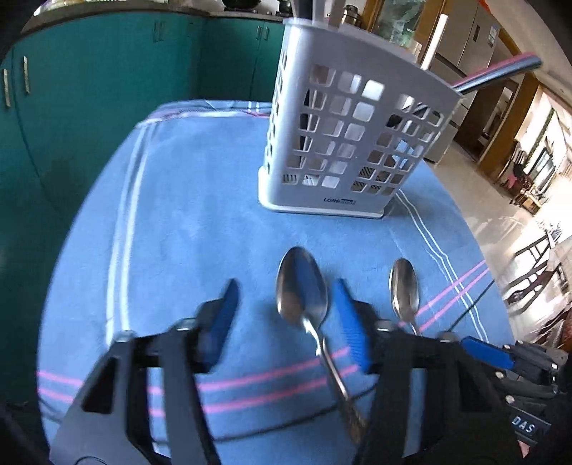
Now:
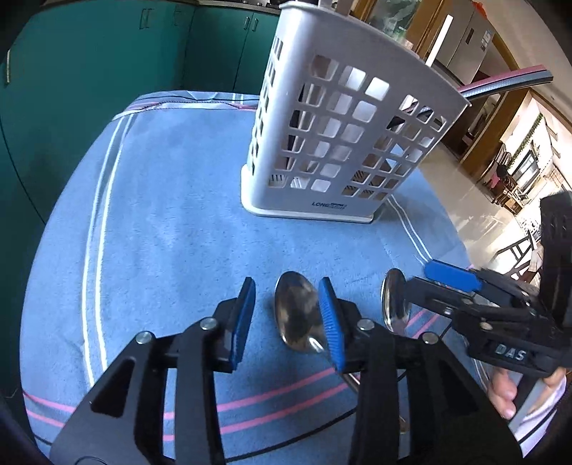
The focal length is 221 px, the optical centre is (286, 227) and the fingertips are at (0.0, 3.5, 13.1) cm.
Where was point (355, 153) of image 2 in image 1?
[359, 150]
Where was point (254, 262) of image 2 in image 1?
[270, 252]
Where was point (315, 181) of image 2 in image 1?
[325, 178]
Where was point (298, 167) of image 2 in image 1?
[308, 165]
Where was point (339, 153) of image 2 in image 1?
[344, 151]
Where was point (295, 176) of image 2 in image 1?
[306, 174]
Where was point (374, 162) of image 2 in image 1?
[378, 158]
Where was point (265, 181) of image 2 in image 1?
[279, 179]
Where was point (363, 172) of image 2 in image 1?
[368, 168]
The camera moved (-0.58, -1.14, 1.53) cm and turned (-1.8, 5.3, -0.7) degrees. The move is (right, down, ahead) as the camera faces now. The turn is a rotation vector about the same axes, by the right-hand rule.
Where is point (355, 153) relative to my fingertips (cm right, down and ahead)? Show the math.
Same point in image 1: (359, 150)
Lens distortion: too large to triangulate
Depth ≈ 14.3 cm
Right of the camera ≈ 4.8 cm
Down from the camera ≈ -5.2 cm
From the fingertips = (right, down, depth) - fingertips = (4.8, -5.2, 14.3) - (0.0, 3.5, 13.1) = (4.8, -8.7, 1.2) cm
Would the fingertips close on that exact spot? no
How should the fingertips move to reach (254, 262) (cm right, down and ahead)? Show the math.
Same point in image 1: (270, 252)
Lens distortion: small
With the camera's turn undone = (270, 252) rotated by (1.8, -5.3, 0.7) degrees = (249, 245)
Parallax in y = 245 - 262 = -17 px
Pixels from centre = 245 - 227 = 18 px
Depth = (focal length · move down - pixels from centre · move ahead) / parallax = (221 · (-1.14) - 18 · 1.53) / (-17) = (-251.94 - 27.54) / (-17) = -279.48 / (-17) = 16.4 cm
Right of the camera = (x - centre x) · depth / focal length = (254 - 286) · 16.4 / 221 = -2.4 cm
Down from the camera = (y - centre y) · depth / focal length = (262 - 227) · 16.4 / 221 = 2.6 cm
From the fingertips = (right, down, depth) - fingertips = (-2.4, 2.6, 16.4) - (0.0, 3.5, 13.1) = (-2.4, -0.9, 3.3) cm
Would the fingertips close on that exact spot? no
